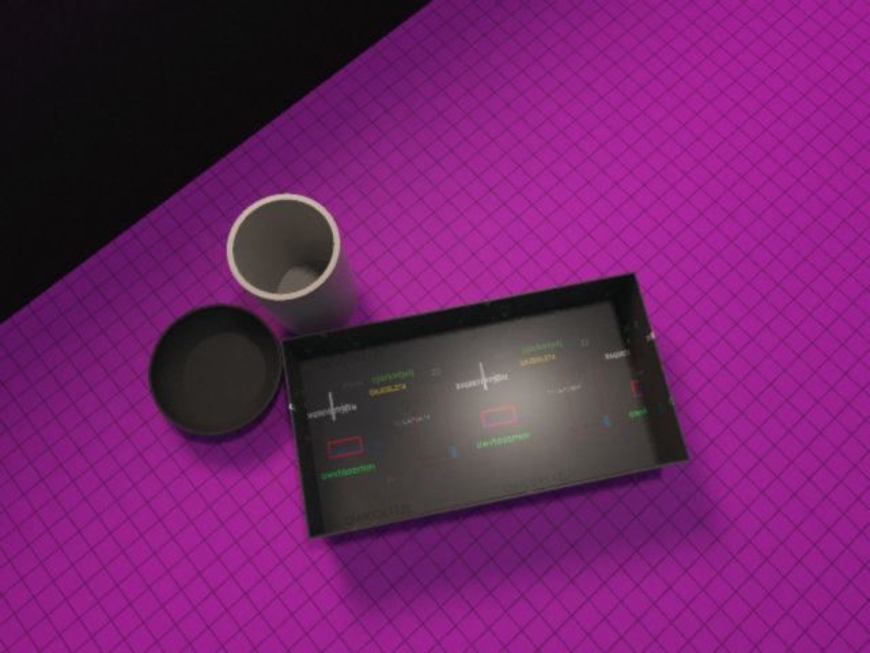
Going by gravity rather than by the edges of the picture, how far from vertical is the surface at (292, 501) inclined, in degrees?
90 deg
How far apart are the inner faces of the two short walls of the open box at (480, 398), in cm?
31 centimeters
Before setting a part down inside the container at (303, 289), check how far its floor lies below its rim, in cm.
13 centimeters
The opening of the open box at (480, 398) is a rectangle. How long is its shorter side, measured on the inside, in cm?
16 centimeters
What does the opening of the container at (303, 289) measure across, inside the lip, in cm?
8 centimeters
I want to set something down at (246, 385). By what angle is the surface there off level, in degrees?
0 deg
